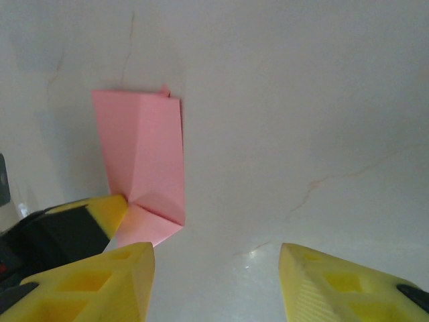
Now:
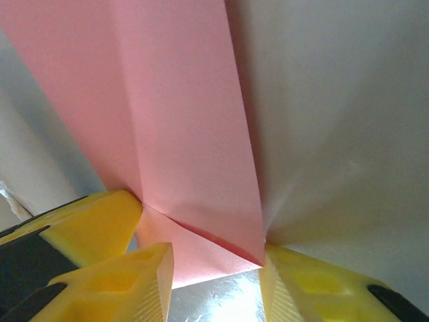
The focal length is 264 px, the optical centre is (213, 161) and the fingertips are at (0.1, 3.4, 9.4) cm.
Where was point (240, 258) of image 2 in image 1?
[175, 224]
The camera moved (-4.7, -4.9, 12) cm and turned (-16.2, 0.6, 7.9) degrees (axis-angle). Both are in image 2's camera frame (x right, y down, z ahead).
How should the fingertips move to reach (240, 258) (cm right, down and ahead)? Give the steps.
In image 1: (175, 224)
Lens distortion: small
Without the rotation = (175, 224) rotated by (16.2, -0.6, -7.9) degrees = (177, 153)
Shift in y = 153 − 258 = -105 px
Pixels from centre = 153 − 161 = -8 px
Depth = (focal length × move down − pixels from centre × move ahead) ÷ shift = (264 × (-4.9) − (-8) × 12) ÷ (-105) = (-1293.6 − (-96)) ÷ (-105) = -1197.6 ÷ (-105) = 11.4 cm
Right of the camera = (x − centre x) × depth ÷ focal length = (240 − 213) × 11.4 ÷ 264 = 1.2 cm
Down from the camera = (y − centre y) × depth ÷ focal length = (258 − 161) × 11.4 ÷ 264 = 4.2 cm
From the fingertips = (right, down, depth) − fingertips = (1.2, 4.2, 11.4) − (0.1, 3.4, 9.4) = (1.1, 0.8, 2.0) cm
Would closing now pinch that exact spot? maybe
